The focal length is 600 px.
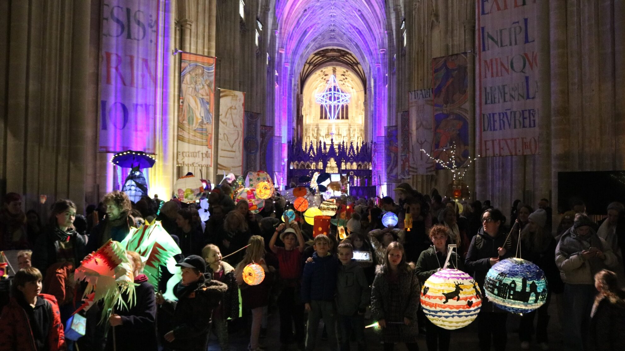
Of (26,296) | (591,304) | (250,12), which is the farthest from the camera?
(250,12)

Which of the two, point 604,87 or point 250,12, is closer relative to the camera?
point 604,87

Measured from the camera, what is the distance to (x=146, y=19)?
11.4m

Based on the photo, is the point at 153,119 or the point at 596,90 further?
the point at 153,119

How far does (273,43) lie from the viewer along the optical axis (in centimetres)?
3934

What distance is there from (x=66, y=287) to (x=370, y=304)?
9.27 feet

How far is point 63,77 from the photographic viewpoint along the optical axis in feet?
31.0

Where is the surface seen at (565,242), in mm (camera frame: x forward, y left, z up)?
(5766, -2425, -638)

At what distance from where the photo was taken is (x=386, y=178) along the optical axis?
132 ft

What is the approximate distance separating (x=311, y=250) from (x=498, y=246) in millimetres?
2479

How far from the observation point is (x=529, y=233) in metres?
6.73

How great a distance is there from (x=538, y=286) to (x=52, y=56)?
26.3 feet

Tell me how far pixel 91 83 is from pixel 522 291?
10.5 m

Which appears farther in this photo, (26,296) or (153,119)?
(153,119)

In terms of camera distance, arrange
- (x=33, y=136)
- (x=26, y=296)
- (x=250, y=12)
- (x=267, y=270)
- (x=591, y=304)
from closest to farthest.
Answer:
(x=26, y=296)
(x=591, y=304)
(x=267, y=270)
(x=33, y=136)
(x=250, y=12)

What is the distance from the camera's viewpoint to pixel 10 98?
8.61 metres

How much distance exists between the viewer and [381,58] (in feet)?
144

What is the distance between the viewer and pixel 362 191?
38625 millimetres

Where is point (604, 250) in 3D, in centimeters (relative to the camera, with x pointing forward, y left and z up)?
(563, -273, -70)

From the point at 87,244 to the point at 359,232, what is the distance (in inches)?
133

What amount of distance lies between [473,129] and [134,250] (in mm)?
12030

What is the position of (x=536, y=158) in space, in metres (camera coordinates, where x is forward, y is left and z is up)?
(11.40, -4.25, 0.31)

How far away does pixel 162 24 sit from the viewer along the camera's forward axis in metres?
14.5
